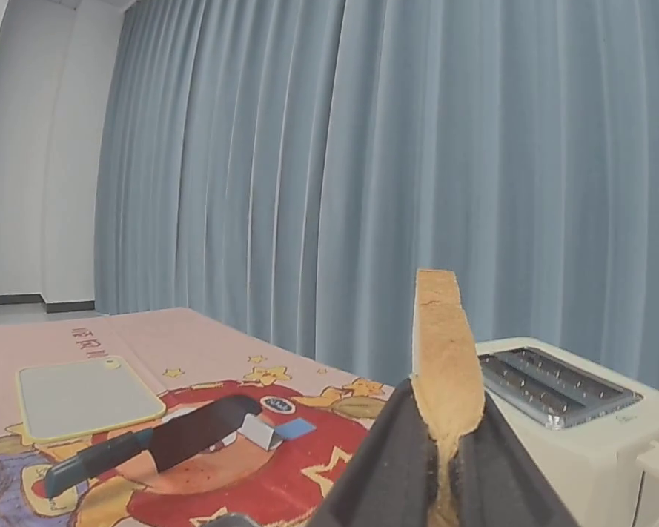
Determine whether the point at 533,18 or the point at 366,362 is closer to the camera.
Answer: The point at 533,18
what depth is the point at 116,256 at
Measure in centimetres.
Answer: Approx. 313.2 centimeters
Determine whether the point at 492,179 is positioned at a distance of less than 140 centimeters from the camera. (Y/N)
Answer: Y
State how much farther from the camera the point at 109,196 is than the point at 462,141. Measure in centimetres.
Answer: Approx. 225.6 centimeters
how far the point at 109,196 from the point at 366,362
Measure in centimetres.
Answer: Approx. 296.8 centimeters
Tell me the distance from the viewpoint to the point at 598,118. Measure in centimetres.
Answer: Approx. 77.0 centimeters
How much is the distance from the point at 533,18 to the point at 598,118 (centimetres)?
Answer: Approx. 36.4 centimeters
